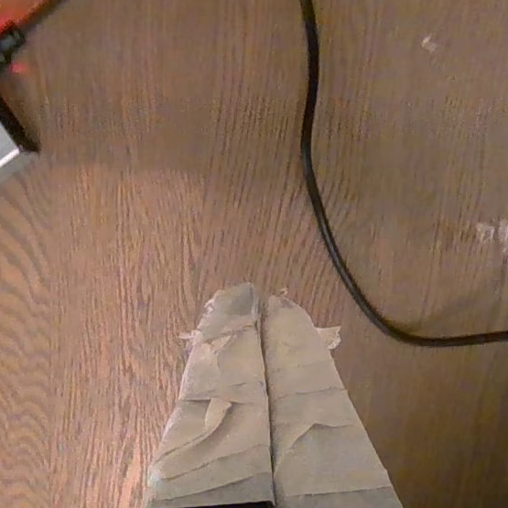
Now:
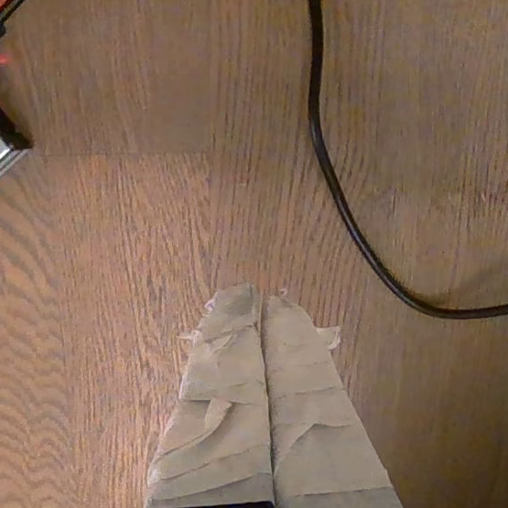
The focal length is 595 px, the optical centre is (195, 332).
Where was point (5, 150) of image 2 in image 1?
[13, 152]
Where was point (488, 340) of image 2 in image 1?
[453, 369]
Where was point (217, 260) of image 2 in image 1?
[205, 274]
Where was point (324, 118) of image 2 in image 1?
[314, 150]
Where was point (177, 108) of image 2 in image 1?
[179, 128]
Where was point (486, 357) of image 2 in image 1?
[451, 385]
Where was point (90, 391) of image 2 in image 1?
[72, 391]
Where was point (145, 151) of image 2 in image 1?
[146, 165]
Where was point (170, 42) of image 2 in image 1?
[178, 67]
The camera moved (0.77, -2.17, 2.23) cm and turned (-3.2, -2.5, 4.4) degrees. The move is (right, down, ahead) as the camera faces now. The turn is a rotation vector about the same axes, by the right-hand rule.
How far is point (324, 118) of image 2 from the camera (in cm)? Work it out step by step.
Match in image 1: (314, 150)
Lens distortion: small
Corrected for the turn = (314, 150) rotated by (3.2, 2.5, -4.4) degrees = (328, 101)
Shift in y = 101 - 118 = -17 px
Pixels from centre = 101 - 332 = -231 px
Depth = (focal length * move down - pixels from centre * move ahead) / shift = (595 * (-2.17) - (-231) * 2.23) / (-17) = (-1291.15 - (-515.13)) / (-17) = -776.02 / (-17) = 45.6 cm
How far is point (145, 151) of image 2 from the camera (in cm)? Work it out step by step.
Match in image 1: (146, 165)
Lens distortion: small
Corrected for the turn = (146, 165) rotated by (3.2, 2.5, -4.4) degrees = (157, 133)
Shift in y = 133 - 151 = -18 px
Pixels from centre = 133 - 332 = -199 px
Depth = (focal length * move down - pixels from centre * move ahead) / shift = (595 * (-2.17) - (-199) * 2.23) / (-18) = (-1291.15 - (-443.77)) / (-18) = -847.38 / (-18) = 47.1 cm
